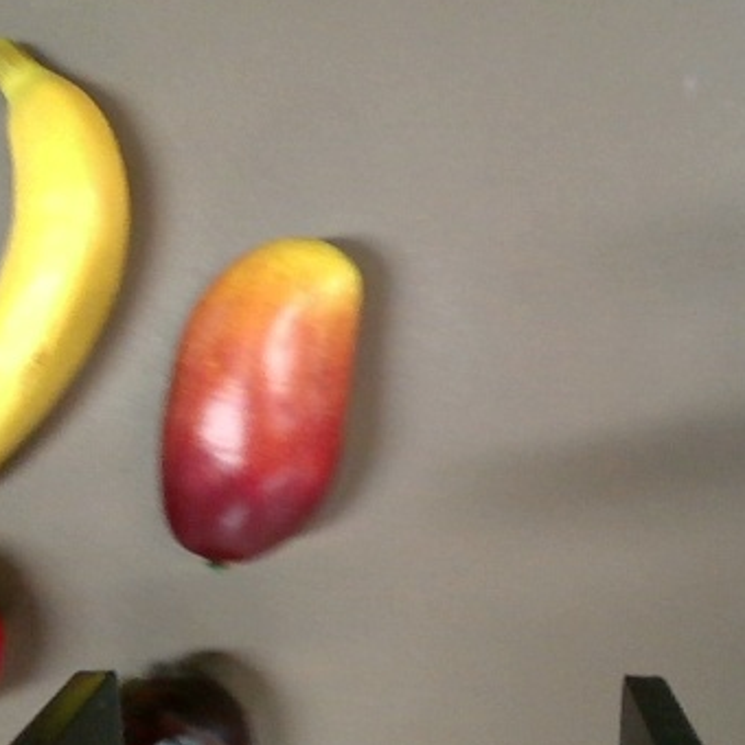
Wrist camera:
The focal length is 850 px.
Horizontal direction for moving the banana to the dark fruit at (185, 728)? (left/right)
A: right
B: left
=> A
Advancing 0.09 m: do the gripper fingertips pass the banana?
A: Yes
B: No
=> B
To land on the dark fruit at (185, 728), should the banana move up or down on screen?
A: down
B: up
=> A
